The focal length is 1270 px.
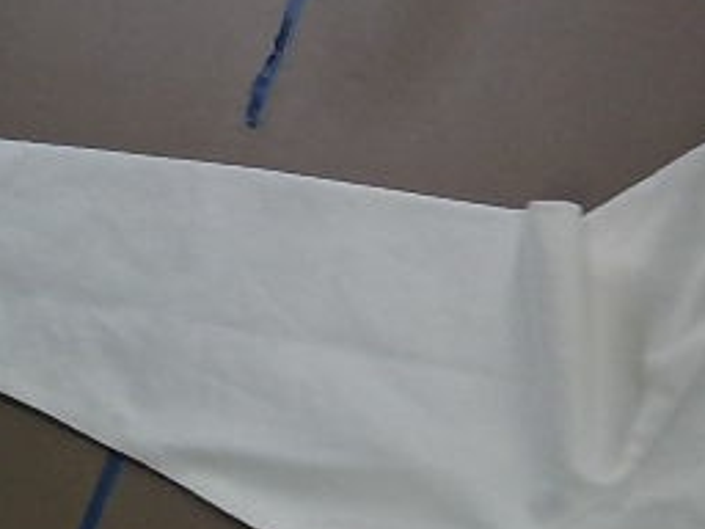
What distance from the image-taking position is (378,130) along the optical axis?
537 mm

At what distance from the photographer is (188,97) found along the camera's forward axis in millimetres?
611

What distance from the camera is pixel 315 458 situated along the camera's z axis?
1.607 ft

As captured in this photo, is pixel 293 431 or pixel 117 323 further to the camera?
pixel 117 323

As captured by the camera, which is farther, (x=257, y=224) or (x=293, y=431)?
(x=257, y=224)

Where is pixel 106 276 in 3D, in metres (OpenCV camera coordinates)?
(-0.116, 0.006, 0.596)

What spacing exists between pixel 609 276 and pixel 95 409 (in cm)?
24.4

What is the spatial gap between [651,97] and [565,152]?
35 mm

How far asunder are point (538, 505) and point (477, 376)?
5.7cm

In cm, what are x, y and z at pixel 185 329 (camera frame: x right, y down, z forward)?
(-7.3, 2.8, 55.5)

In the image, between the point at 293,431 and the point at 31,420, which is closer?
the point at 293,431

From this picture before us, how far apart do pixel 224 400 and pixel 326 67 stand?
0.154 meters

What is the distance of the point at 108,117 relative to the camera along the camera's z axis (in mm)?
639

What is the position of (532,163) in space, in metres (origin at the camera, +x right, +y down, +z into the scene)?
(0.067, -0.037, 0.488)

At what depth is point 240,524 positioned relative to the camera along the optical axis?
19.67 inches

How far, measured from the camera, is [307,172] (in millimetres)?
551

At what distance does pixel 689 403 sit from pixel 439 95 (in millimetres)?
174

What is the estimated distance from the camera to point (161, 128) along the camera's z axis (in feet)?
2.017

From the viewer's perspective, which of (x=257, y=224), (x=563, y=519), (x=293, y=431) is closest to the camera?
(x=563, y=519)

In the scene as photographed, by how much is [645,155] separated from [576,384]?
3.41 inches

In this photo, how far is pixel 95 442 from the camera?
1.845ft

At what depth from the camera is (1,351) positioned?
61.8cm

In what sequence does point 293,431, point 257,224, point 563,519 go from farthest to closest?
point 257,224
point 293,431
point 563,519
